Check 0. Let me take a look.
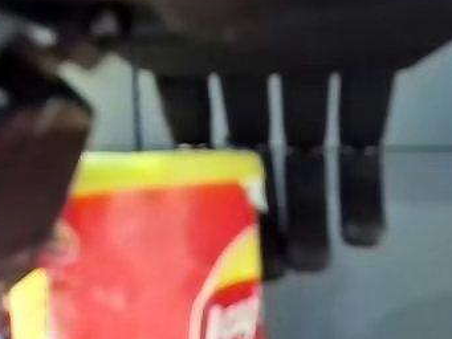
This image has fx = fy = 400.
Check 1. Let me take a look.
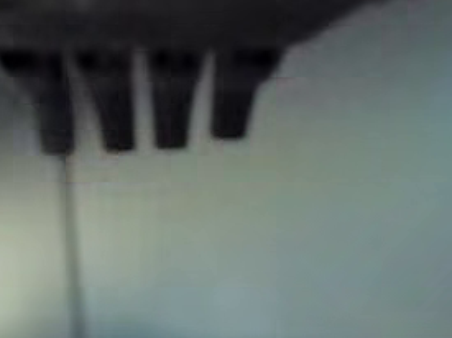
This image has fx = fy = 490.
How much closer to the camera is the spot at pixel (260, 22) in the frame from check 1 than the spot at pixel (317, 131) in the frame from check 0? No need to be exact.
4 cm
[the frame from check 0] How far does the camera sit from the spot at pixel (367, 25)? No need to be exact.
about 6 cm
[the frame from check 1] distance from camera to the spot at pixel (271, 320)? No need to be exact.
about 34 cm
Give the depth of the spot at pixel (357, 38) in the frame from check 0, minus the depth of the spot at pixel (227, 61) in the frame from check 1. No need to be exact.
-4 cm
